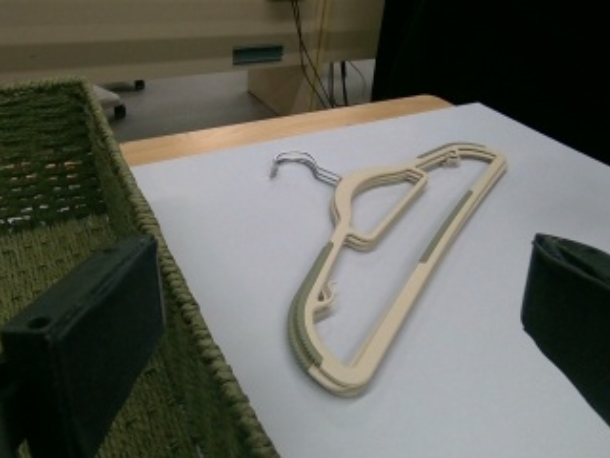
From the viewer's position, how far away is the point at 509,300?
0.347 metres

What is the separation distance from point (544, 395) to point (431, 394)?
0.258 ft

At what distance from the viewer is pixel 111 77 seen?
1356 millimetres

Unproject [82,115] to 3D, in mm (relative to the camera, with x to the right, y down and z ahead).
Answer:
(-174, -89, 319)

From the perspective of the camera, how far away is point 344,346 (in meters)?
0.292

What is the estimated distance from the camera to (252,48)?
1.554 m

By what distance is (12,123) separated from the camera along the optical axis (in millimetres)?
298

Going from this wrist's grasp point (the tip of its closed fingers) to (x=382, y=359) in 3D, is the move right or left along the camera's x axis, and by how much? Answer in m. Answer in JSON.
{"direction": "right", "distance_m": 0.045}

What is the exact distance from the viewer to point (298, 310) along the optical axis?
1.008 ft

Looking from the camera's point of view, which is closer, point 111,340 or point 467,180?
point 111,340

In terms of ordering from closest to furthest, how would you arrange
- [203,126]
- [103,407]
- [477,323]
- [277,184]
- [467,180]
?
[103,407] → [477,323] → [277,184] → [467,180] → [203,126]

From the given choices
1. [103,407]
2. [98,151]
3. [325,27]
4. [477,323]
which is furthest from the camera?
[325,27]

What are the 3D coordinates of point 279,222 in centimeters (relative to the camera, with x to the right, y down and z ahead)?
(-2.5, -0.6, 39.5)

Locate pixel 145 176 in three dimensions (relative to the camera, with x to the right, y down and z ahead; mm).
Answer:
(-167, -55, 430)

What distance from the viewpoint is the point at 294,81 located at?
6.160 feet

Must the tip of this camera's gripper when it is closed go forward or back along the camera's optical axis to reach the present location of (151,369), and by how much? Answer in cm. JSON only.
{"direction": "forward", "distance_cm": 14.1}

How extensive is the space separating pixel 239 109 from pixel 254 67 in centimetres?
47.0

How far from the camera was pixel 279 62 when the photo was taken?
164.1cm

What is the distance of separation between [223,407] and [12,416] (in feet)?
0.242

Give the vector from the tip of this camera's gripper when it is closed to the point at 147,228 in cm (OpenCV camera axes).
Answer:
(-8.0, -0.8, 7.5)

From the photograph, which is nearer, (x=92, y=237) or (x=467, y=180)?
(x=92, y=237)

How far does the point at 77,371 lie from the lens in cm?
6.1

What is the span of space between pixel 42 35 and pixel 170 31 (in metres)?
0.377

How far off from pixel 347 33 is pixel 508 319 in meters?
1.616

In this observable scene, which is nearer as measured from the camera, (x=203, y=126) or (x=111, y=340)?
(x=111, y=340)

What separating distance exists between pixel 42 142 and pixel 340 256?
256 millimetres

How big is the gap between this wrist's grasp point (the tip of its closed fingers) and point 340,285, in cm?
23.0
